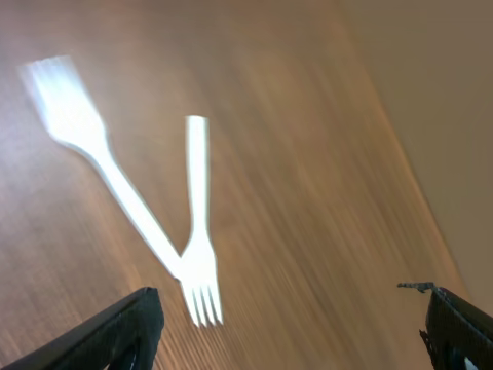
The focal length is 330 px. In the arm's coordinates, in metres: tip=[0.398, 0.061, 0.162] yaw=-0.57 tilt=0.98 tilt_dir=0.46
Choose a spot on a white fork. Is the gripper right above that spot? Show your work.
White fork: at (198, 279)
Going straight down, the gripper lands at: (141, 301)
Error right in the image ≈ 0.039 m
Error up in the image ≈ 0.017 m
Image right, in the arm's axes = (cos(yaw), sin(yaw)) = (cos(-0.57), sin(-0.57)) = (0.842, -0.540)
Image up, in the arm's axes = (-sin(yaw), cos(yaw)) = (0.540, 0.842)
Move = error right × image right + error up × image up = 0.039 × (0.842, -0.540) + 0.017 × (0.540, 0.842) = (0.042, -0.007) m
New position = tip + move = (0.398, 0.061) + (0.042, -0.007) = (0.440, 0.054) m
Length of the move = √(0.042² + (-0.007)²) = 0.043 m
Lined up (within 0.02 m)? 0.043 ≥ 0.02, so no
